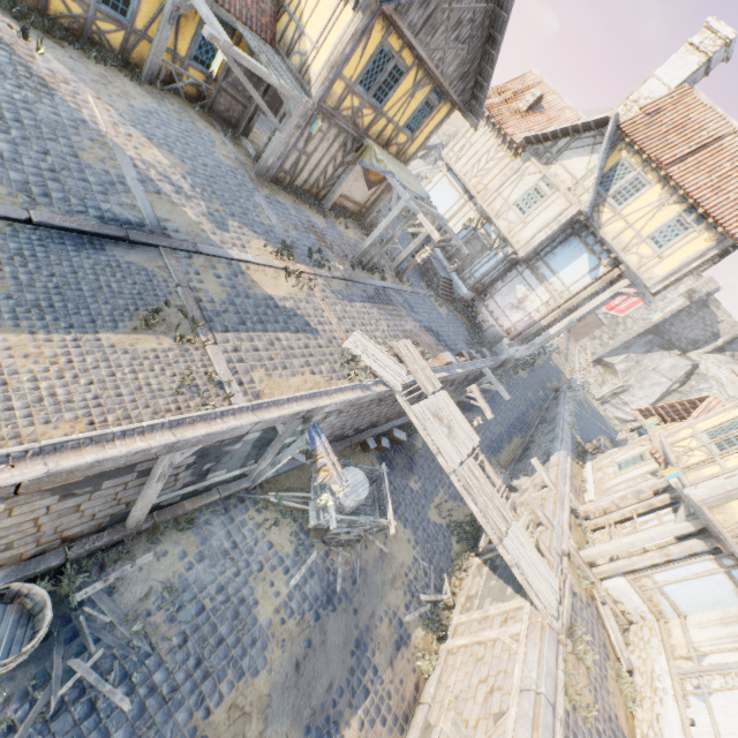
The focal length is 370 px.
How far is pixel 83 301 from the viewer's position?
19.2ft

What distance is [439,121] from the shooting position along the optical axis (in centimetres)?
1473

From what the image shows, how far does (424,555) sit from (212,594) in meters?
7.19

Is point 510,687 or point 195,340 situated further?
point 510,687

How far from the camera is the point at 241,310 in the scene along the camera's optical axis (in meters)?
8.19

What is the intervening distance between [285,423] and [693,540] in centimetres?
1201

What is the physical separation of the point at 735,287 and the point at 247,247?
302ft

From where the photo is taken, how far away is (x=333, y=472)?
764cm

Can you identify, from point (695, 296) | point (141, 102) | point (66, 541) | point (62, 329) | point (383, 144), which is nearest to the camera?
point (62, 329)

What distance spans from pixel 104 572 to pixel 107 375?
3.92 metres

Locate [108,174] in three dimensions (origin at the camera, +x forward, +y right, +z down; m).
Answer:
(7.82, -5.51, -4.12)

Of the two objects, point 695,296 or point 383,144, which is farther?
point 695,296

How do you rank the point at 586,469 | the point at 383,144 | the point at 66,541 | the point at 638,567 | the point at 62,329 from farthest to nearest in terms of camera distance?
the point at 586,469 → the point at 383,144 → the point at 638,567 → the point at 66,541 → the point at 62,329

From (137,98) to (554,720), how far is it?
18.1m

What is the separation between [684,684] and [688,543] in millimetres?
3460

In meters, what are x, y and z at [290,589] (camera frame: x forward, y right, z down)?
(8.75, -1.87, 5.24)

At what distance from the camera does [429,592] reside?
11578 millimetres

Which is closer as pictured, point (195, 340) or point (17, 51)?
point (195, 340)

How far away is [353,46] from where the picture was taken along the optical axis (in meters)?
10.6

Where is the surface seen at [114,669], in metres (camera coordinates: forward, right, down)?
(6.09, -4.20, 4.96)

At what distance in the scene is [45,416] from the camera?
463cm

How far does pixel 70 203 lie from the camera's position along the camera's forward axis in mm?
6730

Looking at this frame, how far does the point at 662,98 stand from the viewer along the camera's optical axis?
15758 millimetres
